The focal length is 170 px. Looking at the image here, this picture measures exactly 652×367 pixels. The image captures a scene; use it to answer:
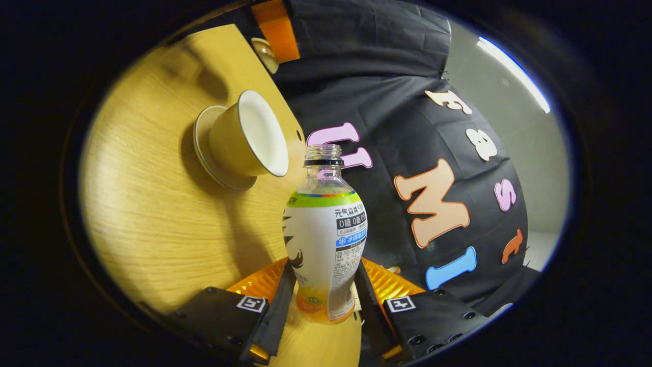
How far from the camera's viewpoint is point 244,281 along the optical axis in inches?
3.26

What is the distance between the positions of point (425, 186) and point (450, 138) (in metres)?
0.381

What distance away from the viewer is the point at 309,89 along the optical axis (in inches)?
30.38

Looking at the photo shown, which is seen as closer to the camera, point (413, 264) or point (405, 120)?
point (413, 264)

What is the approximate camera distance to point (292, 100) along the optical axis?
30.88 inches

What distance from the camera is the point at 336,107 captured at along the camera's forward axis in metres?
0.766

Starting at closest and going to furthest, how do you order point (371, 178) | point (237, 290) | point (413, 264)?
point (237, 290) < point (413, 264) < point (371, 178)

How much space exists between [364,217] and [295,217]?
1.68 inches

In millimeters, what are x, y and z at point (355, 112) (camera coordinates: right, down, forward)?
(145, -439, 753)

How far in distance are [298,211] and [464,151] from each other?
953mm

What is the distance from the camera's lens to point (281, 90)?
771 millimetres

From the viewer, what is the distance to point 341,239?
8.6 centimetres

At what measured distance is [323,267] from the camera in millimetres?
88

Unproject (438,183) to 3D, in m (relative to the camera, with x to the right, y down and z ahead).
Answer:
(0.495, -0.018, 0.601)

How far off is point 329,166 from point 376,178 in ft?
2.053

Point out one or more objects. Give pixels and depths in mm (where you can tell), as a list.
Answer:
- lid (268, 53)
- teacup (250, 135)
- bottle (326, 240): 85 mm

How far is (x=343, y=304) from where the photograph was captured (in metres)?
0.103

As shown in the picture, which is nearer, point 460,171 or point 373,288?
point 373,288
